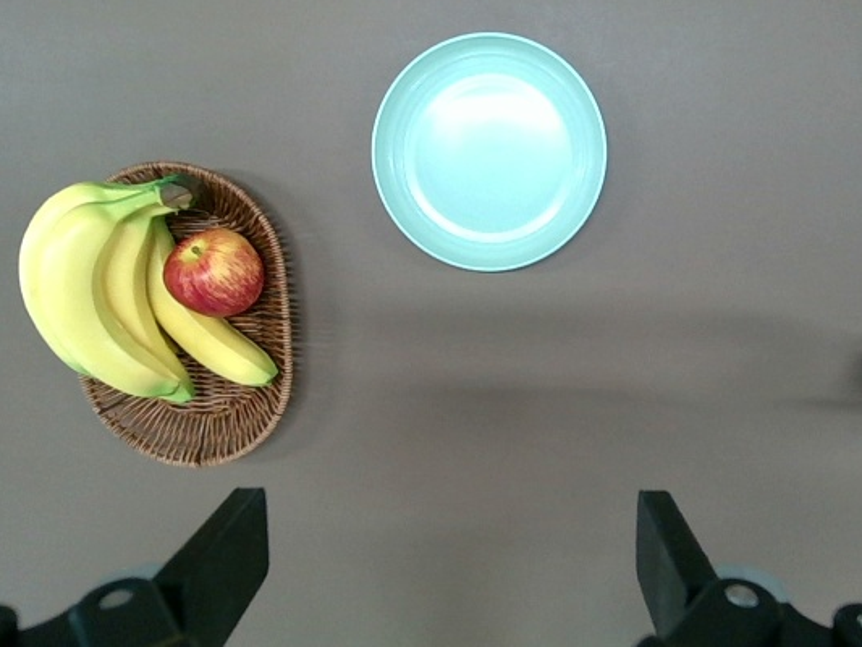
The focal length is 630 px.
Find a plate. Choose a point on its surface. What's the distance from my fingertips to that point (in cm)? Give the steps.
Where the fingertips would meet: at (454, 502), depth ≈ 16.4 cm
Plate: at (490, 138), depth ≈ 54.1 cm
Ahead = object depth - fingertip depth = 54.1 - 16.4 = 37.7 cm
Right of the fingertips ≈ 0.8 cm
Down from the fingertips ≈ -17.2 cm
Distance = √(ahead² + right² + down²) = √(37.7² + 0.8² + (-17.2)²) = 41.4 cm
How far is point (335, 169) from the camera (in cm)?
56.0
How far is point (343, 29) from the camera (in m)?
0.542
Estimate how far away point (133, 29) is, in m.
0.553
